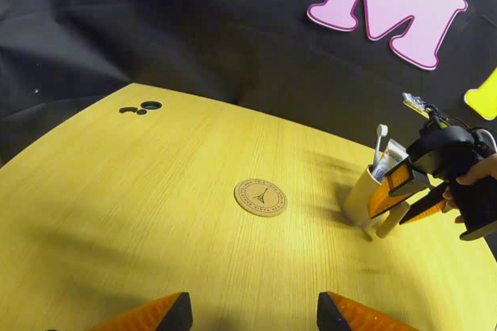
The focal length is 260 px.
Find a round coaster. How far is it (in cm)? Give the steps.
Pixel: (260, 196)
Endpoints: (236, 185), (283, 209)
Size in the image = sqrt((283 - 236)^2 + (209 - 185)^2) = 53 px
Physical size ≈ 8.6 cm
Distance from the camera = focal length * physical size / size in the image = 260 * 8.6 / 53 = 42.2 cm
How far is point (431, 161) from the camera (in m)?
0.248
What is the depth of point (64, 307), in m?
0.173
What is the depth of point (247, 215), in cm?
36.2
